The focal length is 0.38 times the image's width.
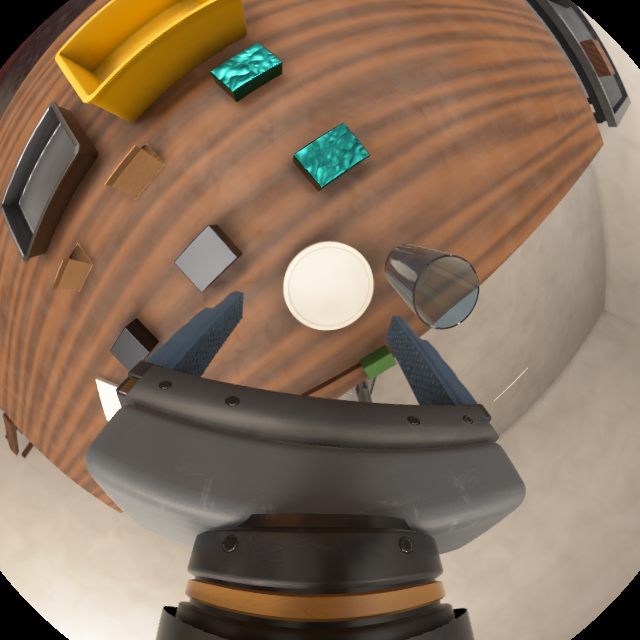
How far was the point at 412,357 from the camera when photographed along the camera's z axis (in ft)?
0.512

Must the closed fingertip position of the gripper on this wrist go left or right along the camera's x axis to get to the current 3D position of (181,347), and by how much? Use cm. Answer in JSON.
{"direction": "left", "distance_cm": 6.5}

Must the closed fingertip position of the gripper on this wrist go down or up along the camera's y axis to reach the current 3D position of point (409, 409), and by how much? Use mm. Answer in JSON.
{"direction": "down", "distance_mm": 34}

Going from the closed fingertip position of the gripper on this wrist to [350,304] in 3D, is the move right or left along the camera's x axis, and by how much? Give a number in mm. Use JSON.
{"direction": "right", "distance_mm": 38}

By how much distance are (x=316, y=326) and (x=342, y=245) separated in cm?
9.8

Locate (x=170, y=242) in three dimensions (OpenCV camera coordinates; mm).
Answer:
(-187, -97, 256)

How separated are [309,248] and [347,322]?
99 millimetres

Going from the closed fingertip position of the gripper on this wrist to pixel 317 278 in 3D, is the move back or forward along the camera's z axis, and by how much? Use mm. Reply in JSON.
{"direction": "forward", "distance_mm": 61}

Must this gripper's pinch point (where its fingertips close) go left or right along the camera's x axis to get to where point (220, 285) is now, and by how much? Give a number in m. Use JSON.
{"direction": "left", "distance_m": 0.122}

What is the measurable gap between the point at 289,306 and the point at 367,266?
0.099m

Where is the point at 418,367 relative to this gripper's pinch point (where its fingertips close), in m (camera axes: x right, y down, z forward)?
(0.065, 0.033, -0.063)

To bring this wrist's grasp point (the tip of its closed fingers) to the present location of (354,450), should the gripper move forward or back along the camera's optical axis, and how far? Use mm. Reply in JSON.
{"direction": "back", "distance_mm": 149}

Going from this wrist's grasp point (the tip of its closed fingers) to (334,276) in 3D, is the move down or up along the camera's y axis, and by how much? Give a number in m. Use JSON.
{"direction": "up", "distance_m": 0.046}

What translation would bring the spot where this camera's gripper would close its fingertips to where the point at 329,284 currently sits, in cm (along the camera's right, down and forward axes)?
(1.3, -3.7, 6.5)

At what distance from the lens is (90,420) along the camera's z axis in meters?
0.342

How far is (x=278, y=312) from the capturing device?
312 millimetres

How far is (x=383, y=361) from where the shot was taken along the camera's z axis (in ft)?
1.081

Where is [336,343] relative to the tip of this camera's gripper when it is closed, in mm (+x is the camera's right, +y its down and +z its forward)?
(25, 36, 132)

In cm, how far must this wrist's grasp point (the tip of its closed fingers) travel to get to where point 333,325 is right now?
8.6

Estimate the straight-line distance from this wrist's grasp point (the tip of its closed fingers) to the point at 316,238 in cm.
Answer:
12.0
